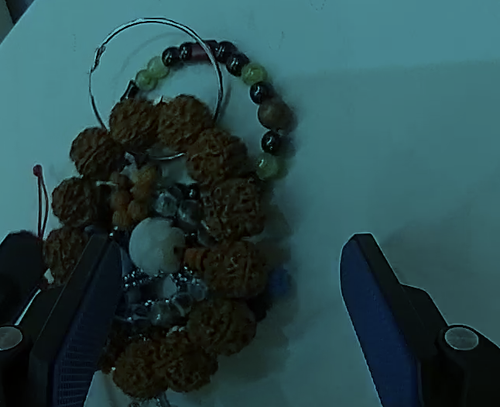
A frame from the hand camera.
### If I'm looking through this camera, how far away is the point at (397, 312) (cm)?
about 8.6 centimetres

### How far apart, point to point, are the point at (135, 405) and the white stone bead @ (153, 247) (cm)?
about 7.6 centimetres

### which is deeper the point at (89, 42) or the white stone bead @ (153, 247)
the point at (89, 42)

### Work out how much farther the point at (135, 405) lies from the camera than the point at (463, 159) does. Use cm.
about 5.4 centimetres

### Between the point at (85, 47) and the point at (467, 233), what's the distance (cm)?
about 16.2 centimetres

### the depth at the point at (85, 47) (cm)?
about 18.6 centimetres

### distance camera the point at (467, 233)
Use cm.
about 12.0 centimetres

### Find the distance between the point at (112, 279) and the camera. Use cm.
about 11.4 centimetres

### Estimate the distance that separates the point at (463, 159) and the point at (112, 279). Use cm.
about 9.7 centimetres

